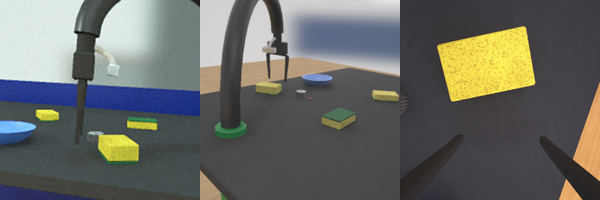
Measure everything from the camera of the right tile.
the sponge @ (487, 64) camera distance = 13.5 centimetres
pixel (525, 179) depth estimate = 19.7 centimetres
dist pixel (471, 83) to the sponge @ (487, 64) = 2.8 centimetres
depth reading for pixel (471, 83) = 13.8 centimetres
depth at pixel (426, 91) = 17.9 centimetres
